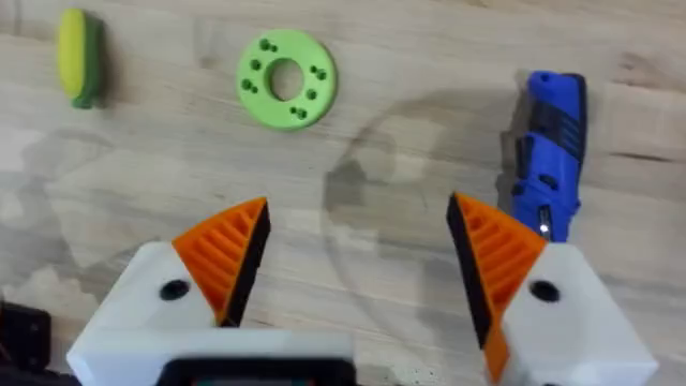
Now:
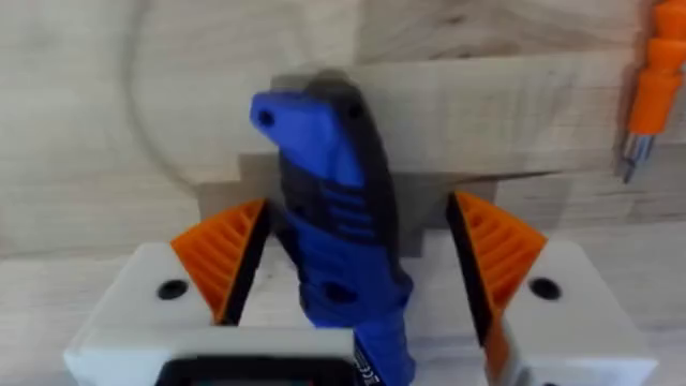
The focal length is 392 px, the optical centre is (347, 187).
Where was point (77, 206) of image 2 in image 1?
[397, 121]
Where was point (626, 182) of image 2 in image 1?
out of view
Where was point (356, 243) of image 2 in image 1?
[569, 153]
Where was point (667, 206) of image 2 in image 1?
out of view
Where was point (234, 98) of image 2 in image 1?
[506, 81]
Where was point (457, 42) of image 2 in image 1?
[627, 77]
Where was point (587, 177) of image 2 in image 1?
out of view
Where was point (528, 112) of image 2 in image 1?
[661, 121]
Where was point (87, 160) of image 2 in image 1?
[417, 97]
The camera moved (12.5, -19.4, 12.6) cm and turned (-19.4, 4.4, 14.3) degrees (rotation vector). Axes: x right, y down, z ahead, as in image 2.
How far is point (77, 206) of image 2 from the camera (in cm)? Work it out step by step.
In image 1: (397, 121)
Lens distortion: small
Corrected for the turn = (397, 121) rotated by (19.4, -4.4, -14.3) degrees = (333, -36)
Disparity in x = 333 - 77 = 256 px
Pixels from centre = 333 - 347 = -14 px
Depth = (focal length × move right - pixels from centre × move ahead) / disparity = (392 × 12.5 - (-14) × 12.6) / 256 = (4900 - (-176.4)) / 256 = 5076.4 / 256 = 19.8 cm
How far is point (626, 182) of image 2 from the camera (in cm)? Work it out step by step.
In image 1: out of view, so can't triangulate
Depth by eye ≈ 20.1 cm
